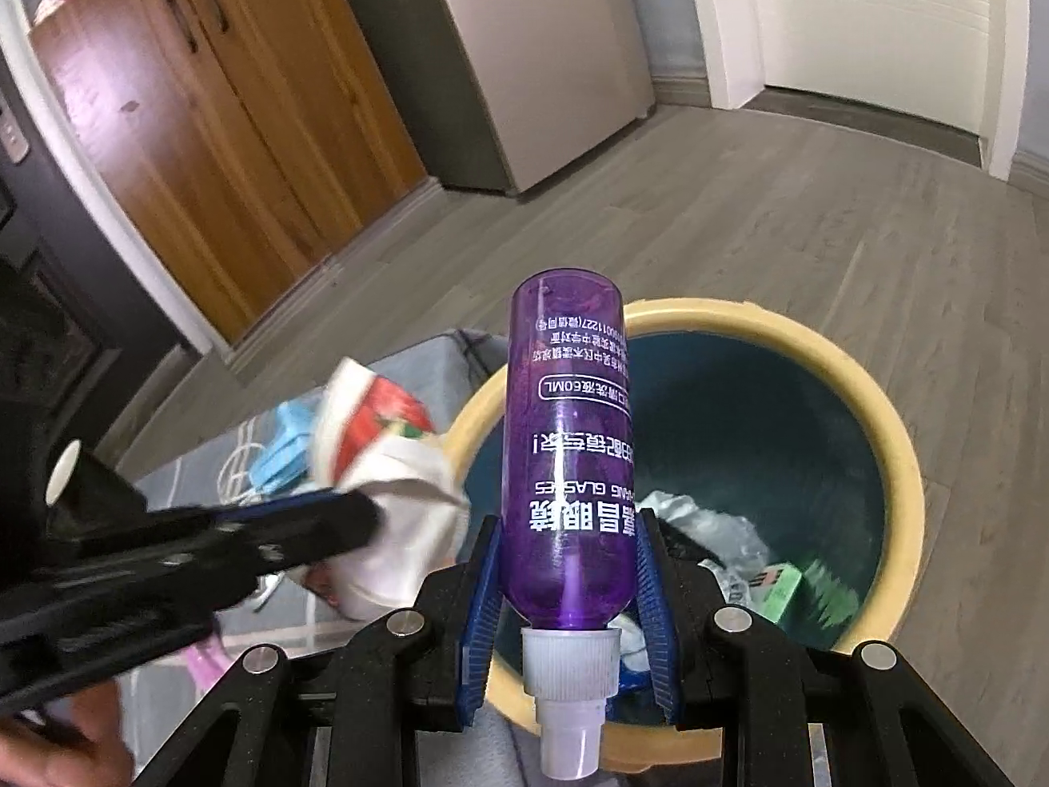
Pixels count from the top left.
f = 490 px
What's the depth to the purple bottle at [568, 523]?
10.0 centimetres
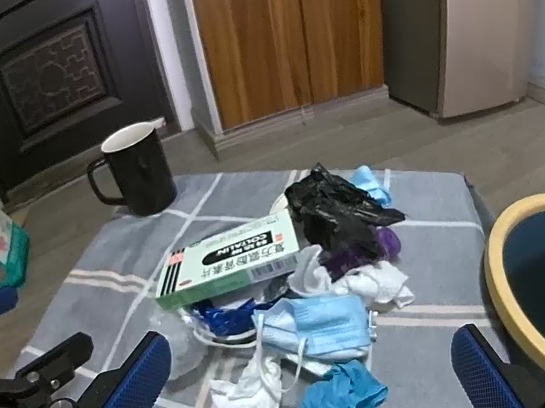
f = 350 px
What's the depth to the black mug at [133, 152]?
39.8 centimetres
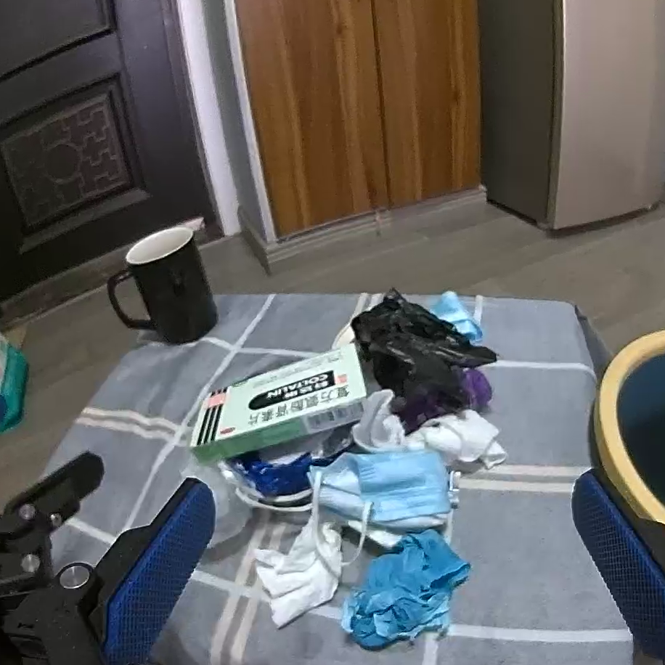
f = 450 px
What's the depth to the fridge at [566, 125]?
89.9 centimetres
